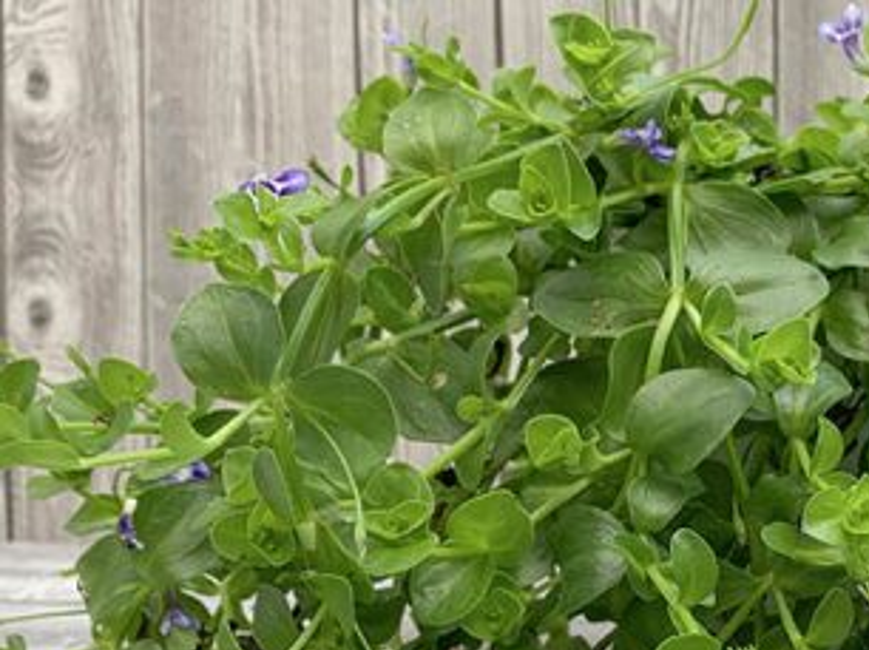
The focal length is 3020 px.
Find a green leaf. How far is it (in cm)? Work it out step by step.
Location: (765, 288)
Endpoints: (694, 273), (827, 296)
Span in the image = sqrt((827 - 694)^2 + (296 - 273)^2) = 135 px
Real span: about 2.6 cm
Depth = focal length * real span / span in the image = 3020 * 2.6 / 135 = 58.2 cm
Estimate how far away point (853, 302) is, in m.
0.608
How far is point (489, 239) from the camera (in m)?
0.589
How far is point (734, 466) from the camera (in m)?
0.595
